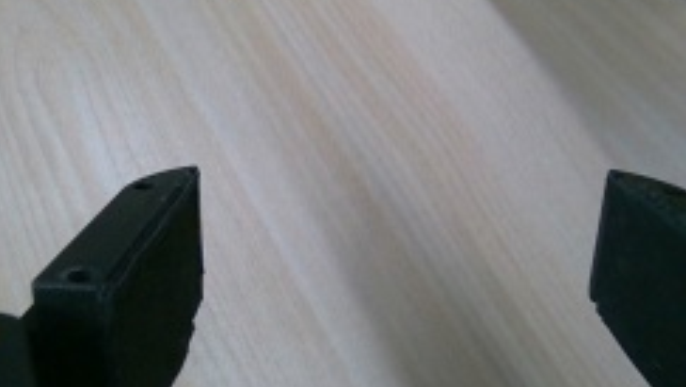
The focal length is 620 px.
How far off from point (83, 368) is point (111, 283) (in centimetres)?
1.0

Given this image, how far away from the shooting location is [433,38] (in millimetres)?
165

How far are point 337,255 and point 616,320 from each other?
0.075m

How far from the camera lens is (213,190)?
167 mm

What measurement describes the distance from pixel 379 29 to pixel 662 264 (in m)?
0.106

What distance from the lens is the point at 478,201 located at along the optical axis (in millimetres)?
153

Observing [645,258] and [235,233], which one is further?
[235,233]

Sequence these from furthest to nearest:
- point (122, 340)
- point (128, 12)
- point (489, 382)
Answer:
point (128, 12) → point (489, 382) → point (122, 340)

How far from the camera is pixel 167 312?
3.33 inches

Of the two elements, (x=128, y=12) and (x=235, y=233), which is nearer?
(x=235, y=233)

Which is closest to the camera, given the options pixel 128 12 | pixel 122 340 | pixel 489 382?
pixel 122 340

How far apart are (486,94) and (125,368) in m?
0.117

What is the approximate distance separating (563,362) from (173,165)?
0.366 feet

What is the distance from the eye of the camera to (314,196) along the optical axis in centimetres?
16.1

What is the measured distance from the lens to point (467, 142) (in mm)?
157

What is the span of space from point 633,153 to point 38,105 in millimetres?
167

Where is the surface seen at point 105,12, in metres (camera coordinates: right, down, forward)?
(-0.073, -0.056, 0.186)

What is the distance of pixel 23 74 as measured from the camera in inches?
7.34

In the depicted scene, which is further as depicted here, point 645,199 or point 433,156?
point 433,156

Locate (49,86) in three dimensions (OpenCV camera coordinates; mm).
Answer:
(-89, -33, 184)

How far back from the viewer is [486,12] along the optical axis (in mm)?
164

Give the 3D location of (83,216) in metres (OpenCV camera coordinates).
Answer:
(-0.073, 0.006, 0.172)

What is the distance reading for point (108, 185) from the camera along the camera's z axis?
0.173 meters
